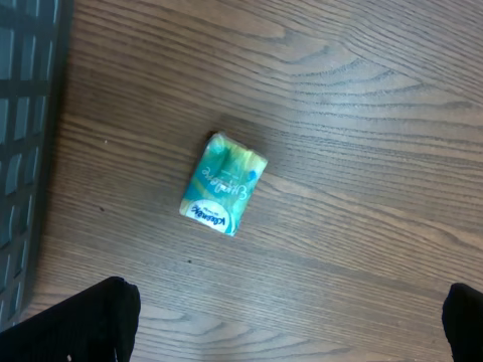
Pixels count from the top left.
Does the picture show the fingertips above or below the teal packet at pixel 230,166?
Below.
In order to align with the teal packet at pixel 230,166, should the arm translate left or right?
Left.
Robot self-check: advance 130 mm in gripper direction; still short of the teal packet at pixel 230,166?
Yes.
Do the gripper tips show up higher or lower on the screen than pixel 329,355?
Higher.
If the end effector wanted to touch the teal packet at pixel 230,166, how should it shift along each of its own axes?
Left 45 mm, down 33 mm, forward 171 mm.
